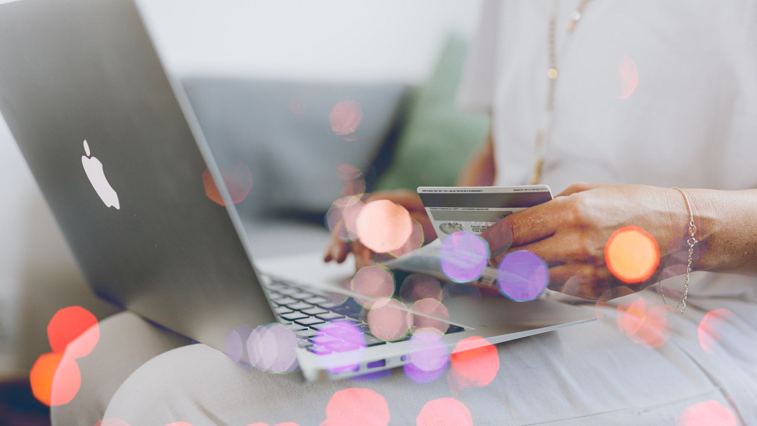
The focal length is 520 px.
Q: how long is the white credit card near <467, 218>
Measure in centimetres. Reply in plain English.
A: around 10.4 cm
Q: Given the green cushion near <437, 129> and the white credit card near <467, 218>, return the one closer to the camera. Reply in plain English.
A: The white credit card, by the look of it.
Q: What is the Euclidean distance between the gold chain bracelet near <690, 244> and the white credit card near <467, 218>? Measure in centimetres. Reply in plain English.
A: Roughly 13.5 cm.
